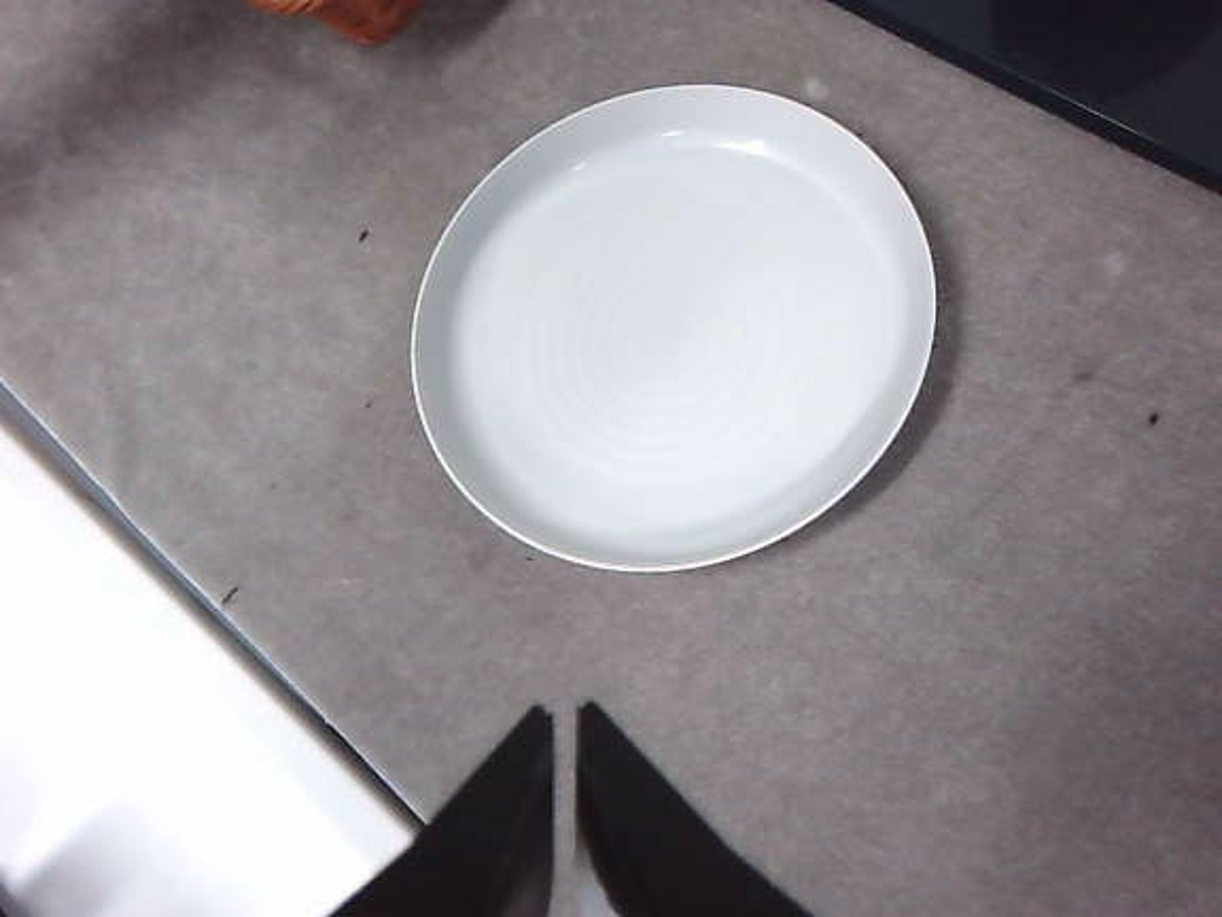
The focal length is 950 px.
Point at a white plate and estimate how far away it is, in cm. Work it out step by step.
Pixel: (673, 330)
Edge pixels: (434, 447), (912, 208)
Size in the image = √((912 − 434)² + (447 − 208)²) = 534 px
Real size ≈ 18.6 cm
Depth = focal length × real size / size in the image = 950 × 18.6 / 534 = 33.1 cm
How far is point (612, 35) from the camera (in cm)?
39.7
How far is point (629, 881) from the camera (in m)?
0.082
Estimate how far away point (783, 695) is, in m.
0.311
